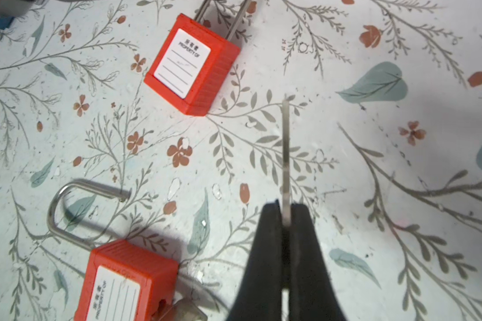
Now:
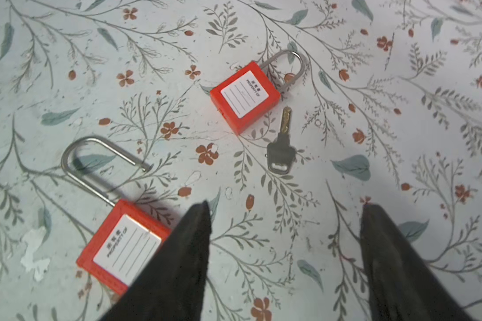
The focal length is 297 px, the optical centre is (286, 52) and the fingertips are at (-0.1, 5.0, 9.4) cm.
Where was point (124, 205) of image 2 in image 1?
[97, 255]
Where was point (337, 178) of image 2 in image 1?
[355, 113]
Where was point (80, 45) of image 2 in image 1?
[37, 92]
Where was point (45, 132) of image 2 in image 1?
[37, 194]
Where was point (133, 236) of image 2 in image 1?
[113, 288]
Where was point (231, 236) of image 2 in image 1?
[234, 245]
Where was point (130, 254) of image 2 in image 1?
[116, 310]
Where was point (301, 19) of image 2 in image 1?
out of view
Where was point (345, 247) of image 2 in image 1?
[395, 212]
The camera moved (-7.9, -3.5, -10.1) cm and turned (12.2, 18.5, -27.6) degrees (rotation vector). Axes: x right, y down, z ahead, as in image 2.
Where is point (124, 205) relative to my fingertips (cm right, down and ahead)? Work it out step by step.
Match in image 1: (97, 255)
Lens distortion: small
Without the rotation = (97, 255) rotated by (-12.2, -18.5, 27.6) degrees = (-315, 261)
Parallax in x = -315 − 124 = -439 px
Pixels from centre = -315 − 286 = -601 px
Depth = (focal length × move right − pixels from centre × move ahead) ÷ parallax = (297 × (-7.9) − (-601) × (-10.1)) ÷ (-439) = (-2346.3 − 6070.1) ÷ (-439) = -8416.4 ÷ (-439) = 19.2 cm
Right of the camera ≈ -10.5 cm
Down from the camera ≈ 9.3 cm
From the fingertips = (right, down, depth) − fingertips = (-10.5, 9.3, 19.2) − (-0.1, 5.0, 9.4) = (-10.4, 4.3, 9.8) cm
Between the fingers? no
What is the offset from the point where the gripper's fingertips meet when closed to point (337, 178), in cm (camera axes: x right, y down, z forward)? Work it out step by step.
Match in image 1: (355, 113)
Lens distortion: small
Without the rotation = (355, 113) rotated by (-12.2, -18.5, 27.6) degrees = (208, 184)
Parallax in x = 208 − 337 = -129 px
Pixels from centre = 208 − 286 = -78 px
Depth = (focal length × move right − pixels from centre × move ahead) ÷ parallax = (297 × (-7.9) − (-78) × (-10.1)) ÷ (-129) = (-2346.3 − 787.8) ÷ (-129) = -3134.1 ÷ (-129) = 24.3 cm
Right of the camera ≈ 4.2 cm
Down from the camera ≈ 9.7 cm
From the fingertips = (right, down, depth) − fingertips = (4.2, 9.7, 24.3) − (-0.1, 5.0, 9.4) = (4.3, 4.7, 14.9) cm
Between the fingers? no
